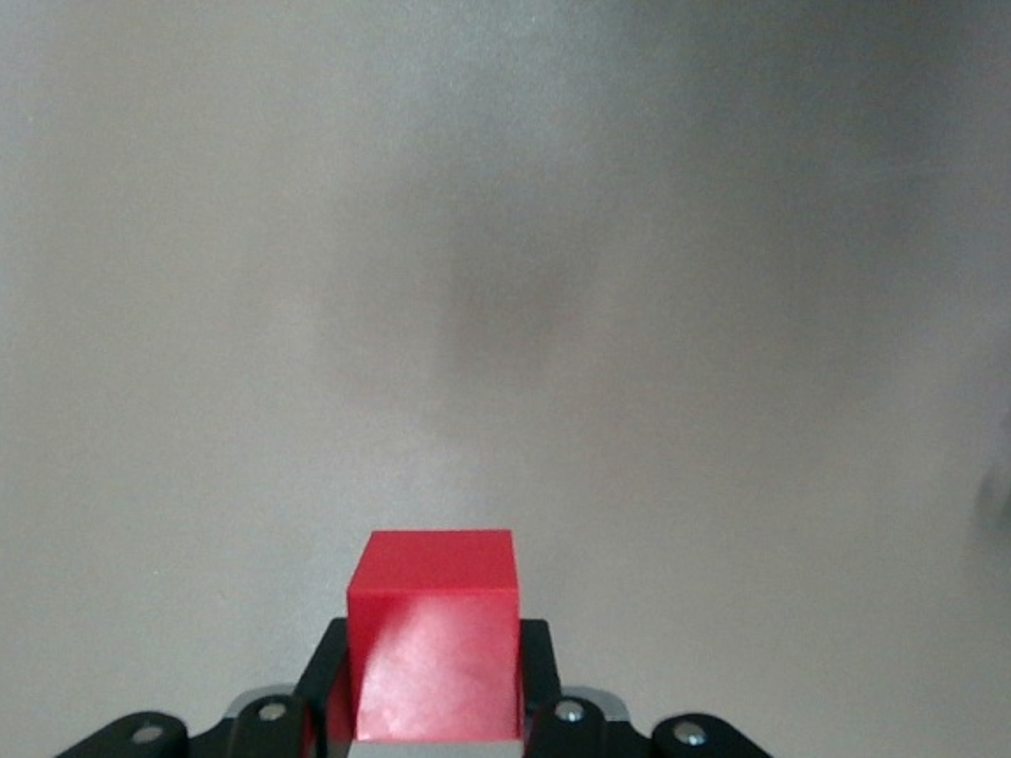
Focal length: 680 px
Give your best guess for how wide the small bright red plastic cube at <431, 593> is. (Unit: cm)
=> 3.4 centimeters
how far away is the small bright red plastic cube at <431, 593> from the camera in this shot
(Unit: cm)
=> 13.6 centimeters
